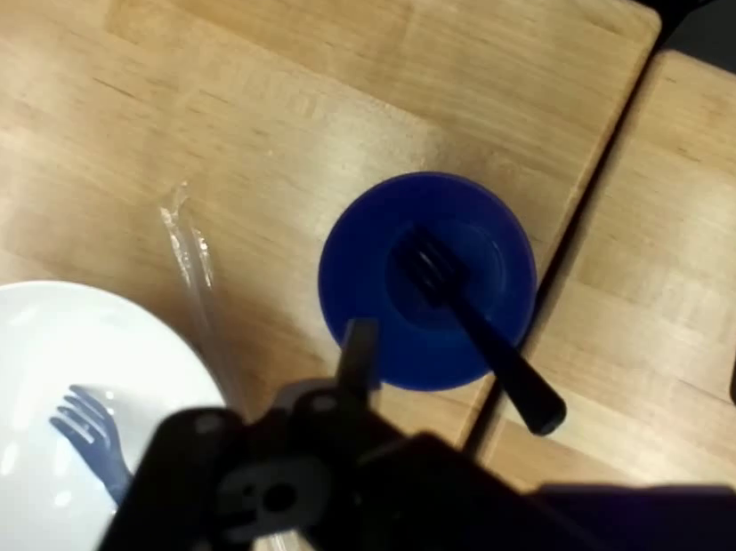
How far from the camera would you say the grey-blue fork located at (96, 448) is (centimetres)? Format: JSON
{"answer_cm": 35}
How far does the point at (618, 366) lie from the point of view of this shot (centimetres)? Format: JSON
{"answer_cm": 32}
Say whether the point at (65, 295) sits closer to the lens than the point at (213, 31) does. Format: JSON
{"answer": true}
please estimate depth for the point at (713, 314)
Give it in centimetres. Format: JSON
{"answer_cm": 31}
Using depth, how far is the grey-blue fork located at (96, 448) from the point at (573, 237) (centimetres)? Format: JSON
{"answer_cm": 26}
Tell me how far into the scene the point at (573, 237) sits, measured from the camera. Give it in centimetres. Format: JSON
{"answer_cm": 33}
